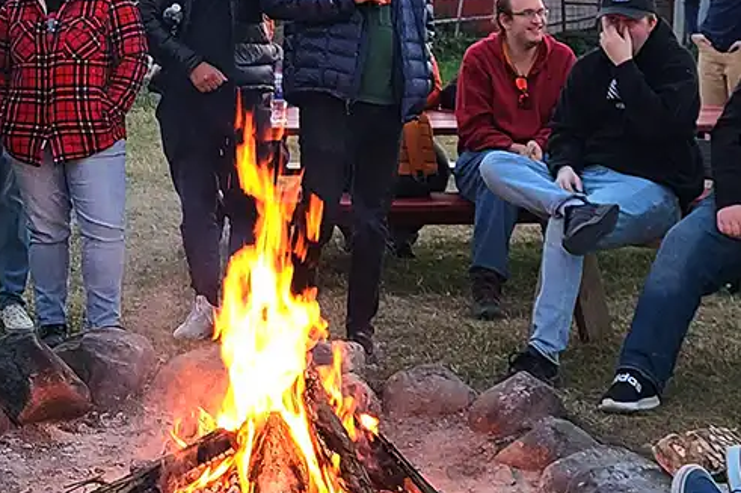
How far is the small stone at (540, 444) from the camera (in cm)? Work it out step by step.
Edge pixels: (499, 463), (577, 425)
Actual size ≈ 29.8 cm
Apparent size = √((577 − 499)² + (463 − 425)²) = 87 px
Focal length ≈ 1420 px
Depth = focal length × actual size / apparent size = 1420 × 29.8 / 87 = 486.4 cm
